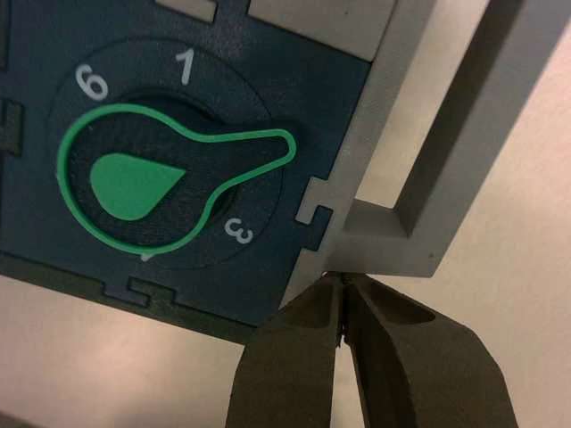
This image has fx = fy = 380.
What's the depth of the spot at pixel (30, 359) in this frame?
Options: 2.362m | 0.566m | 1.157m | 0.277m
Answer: 0.277m
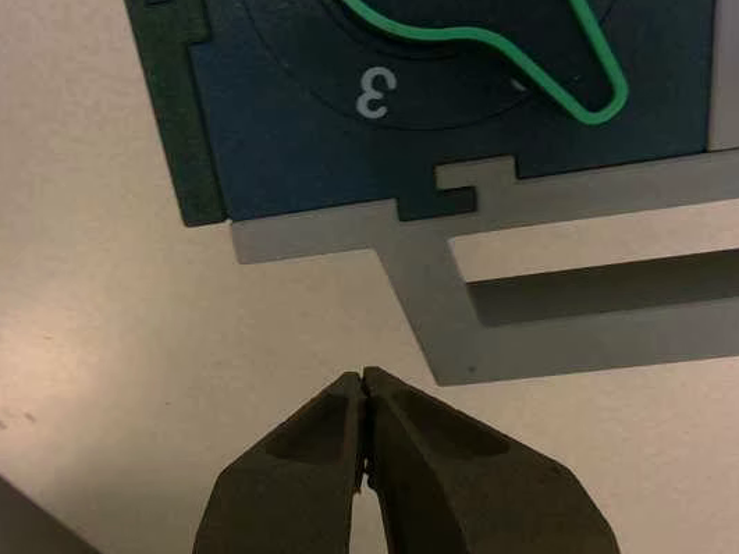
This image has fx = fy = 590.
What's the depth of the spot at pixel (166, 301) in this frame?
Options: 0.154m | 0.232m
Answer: 0.232m
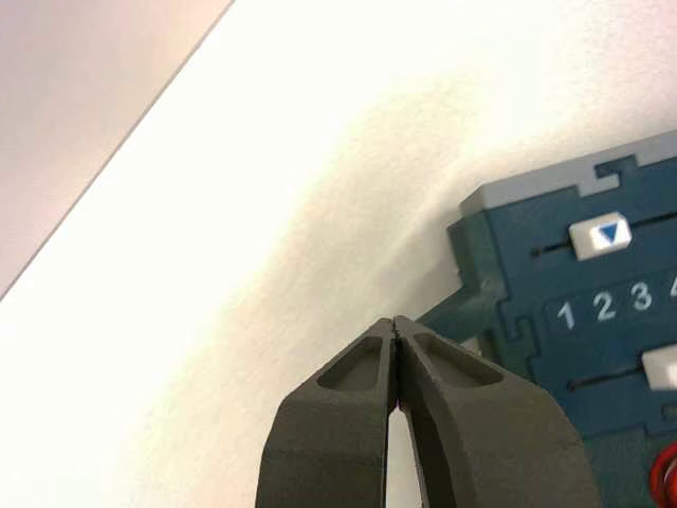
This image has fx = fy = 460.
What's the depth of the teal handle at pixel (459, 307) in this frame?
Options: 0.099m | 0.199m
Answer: 0.199m
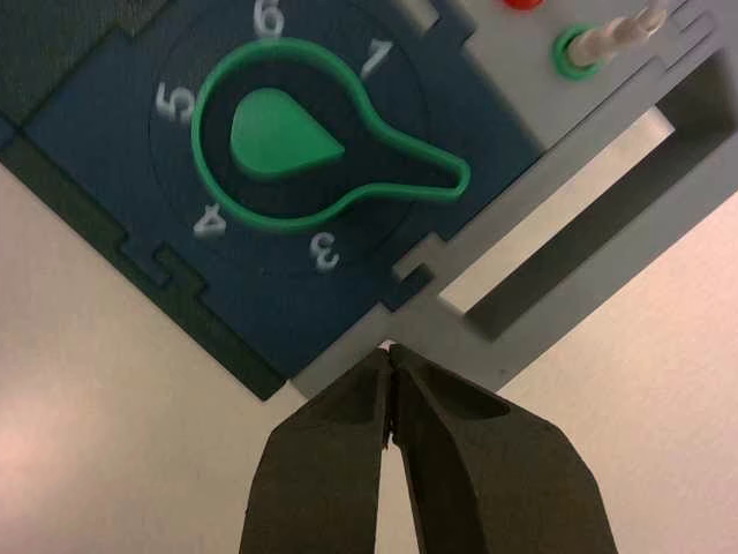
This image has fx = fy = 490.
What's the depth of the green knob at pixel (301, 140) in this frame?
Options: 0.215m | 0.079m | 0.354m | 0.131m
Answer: 0.131m
